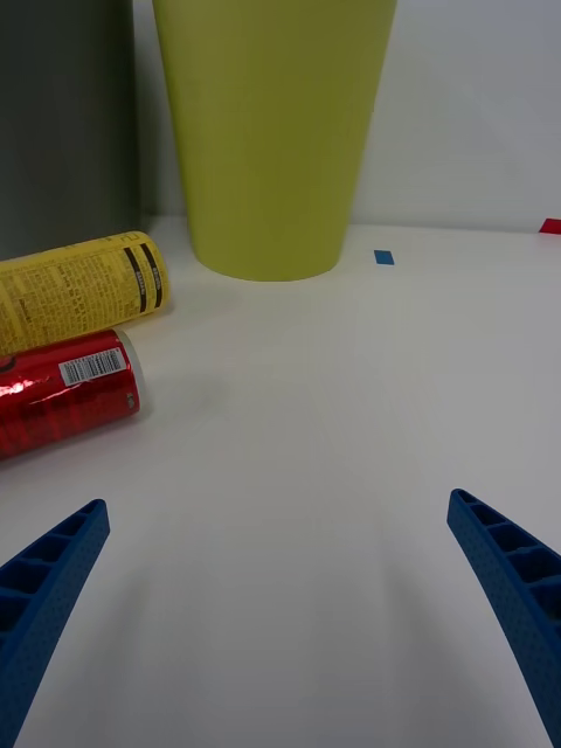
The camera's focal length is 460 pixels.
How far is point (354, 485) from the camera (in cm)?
24.4
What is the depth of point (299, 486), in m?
0.242
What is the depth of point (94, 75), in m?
0.356
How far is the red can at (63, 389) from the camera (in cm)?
24.7
